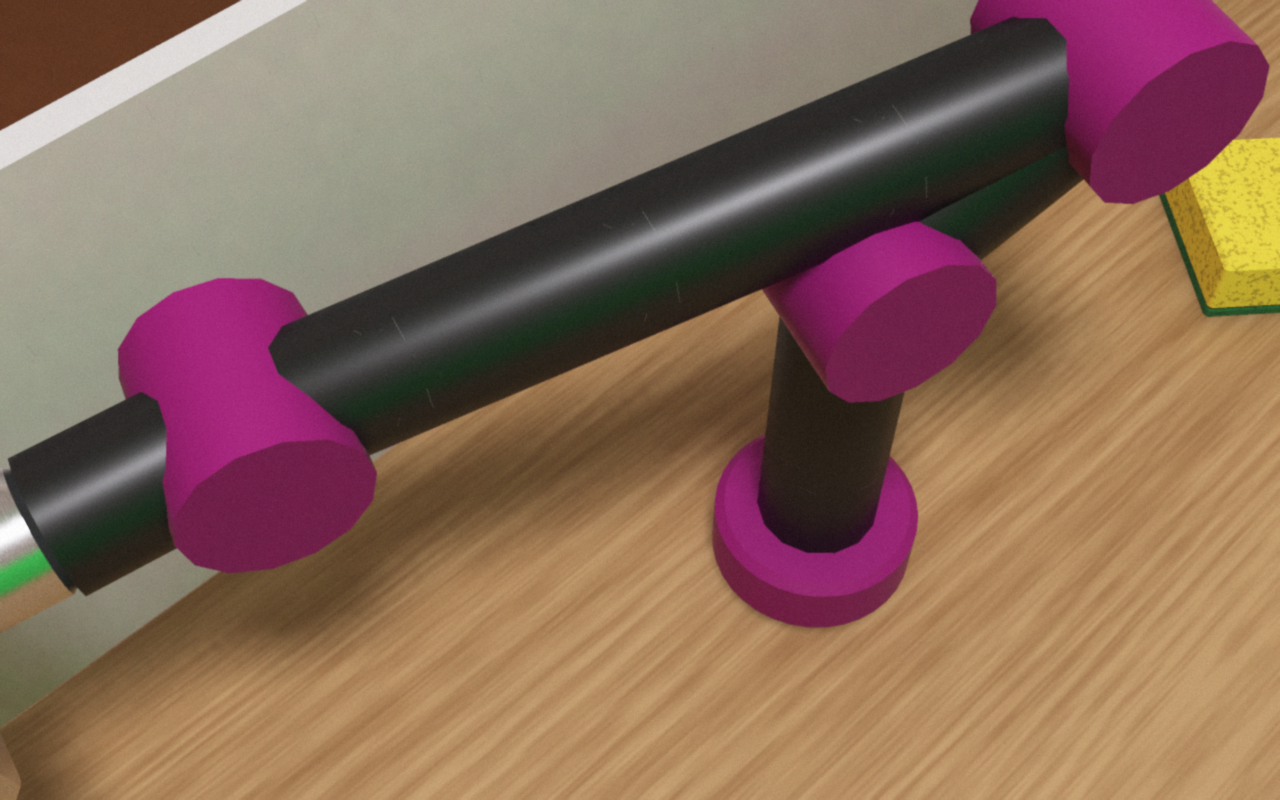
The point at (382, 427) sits 51 centimeters from the camera.
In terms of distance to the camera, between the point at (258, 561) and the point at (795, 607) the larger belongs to the point at (795, 607).
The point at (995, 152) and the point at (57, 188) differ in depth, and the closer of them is the point at (995, 152).
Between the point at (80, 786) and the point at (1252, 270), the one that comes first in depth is the point at (80, 786).
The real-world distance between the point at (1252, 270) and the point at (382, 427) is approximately 46 centimeters.
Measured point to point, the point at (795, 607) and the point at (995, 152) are 24 centimeters apart.
